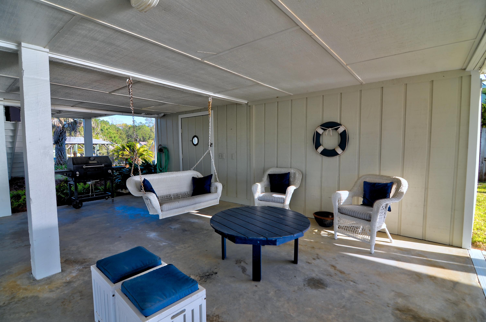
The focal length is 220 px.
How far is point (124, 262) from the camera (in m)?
1.661
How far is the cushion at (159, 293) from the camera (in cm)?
140.1
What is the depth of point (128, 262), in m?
1.661
